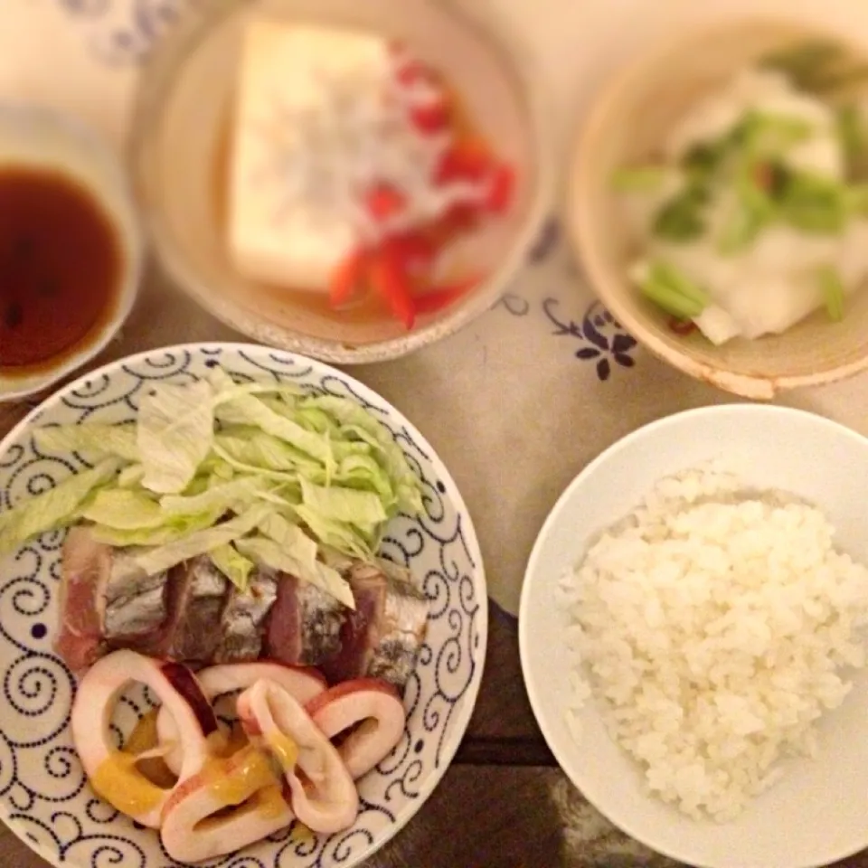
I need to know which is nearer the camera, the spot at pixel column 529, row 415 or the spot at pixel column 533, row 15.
the spot at pixel column 533, row 15
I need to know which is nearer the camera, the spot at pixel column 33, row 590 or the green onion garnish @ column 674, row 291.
the green onion garnish @ column 674, row 291
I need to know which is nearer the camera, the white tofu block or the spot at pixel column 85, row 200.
the white tofu block
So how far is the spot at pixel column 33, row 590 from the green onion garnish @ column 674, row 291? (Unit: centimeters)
32.5 cm
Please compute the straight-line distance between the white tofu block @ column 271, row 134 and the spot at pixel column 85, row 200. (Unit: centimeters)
11.1 cm
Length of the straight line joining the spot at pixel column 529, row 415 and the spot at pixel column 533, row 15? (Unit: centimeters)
26.4 cm
